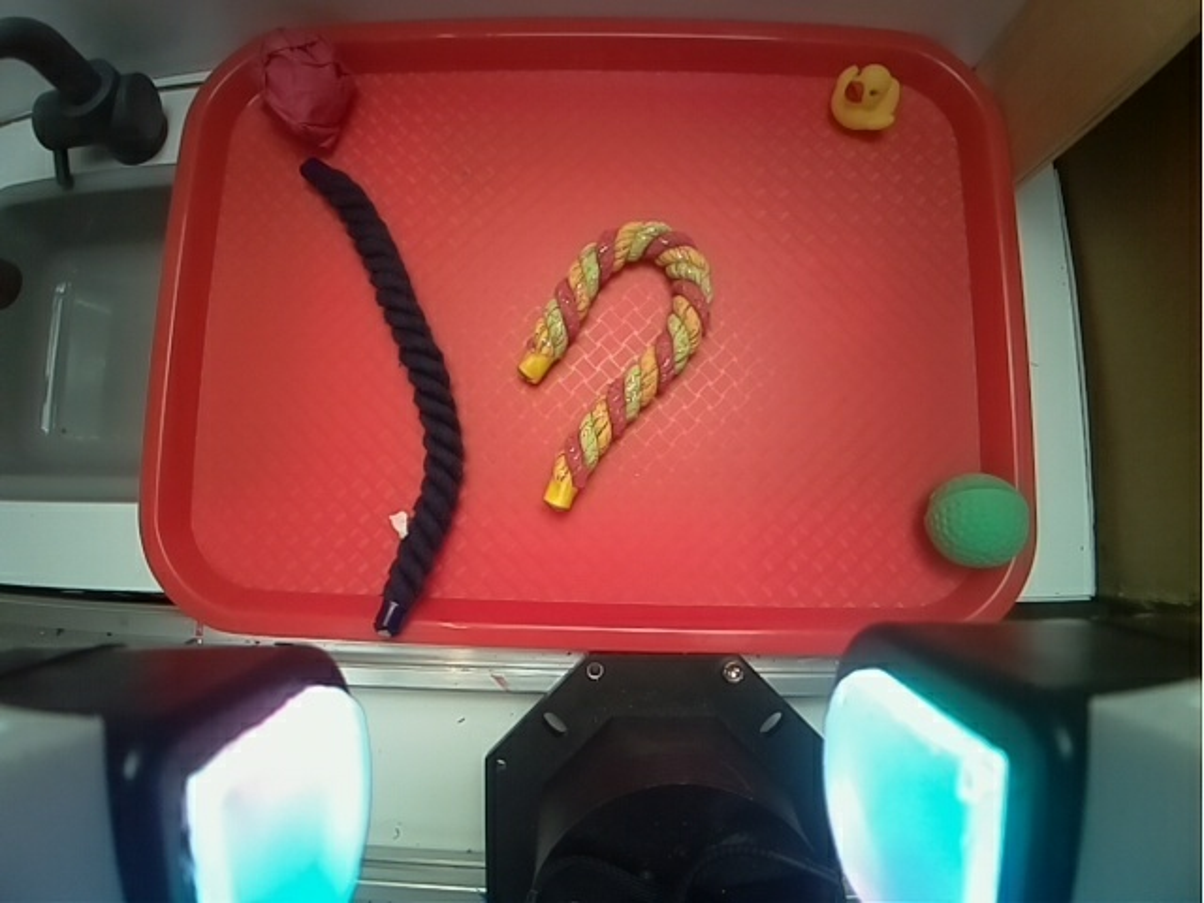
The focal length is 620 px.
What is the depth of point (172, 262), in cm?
28.8
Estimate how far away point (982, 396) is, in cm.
29.2
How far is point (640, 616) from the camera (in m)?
0.279
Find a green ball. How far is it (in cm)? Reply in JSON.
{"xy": [977, 520], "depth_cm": 26.4}
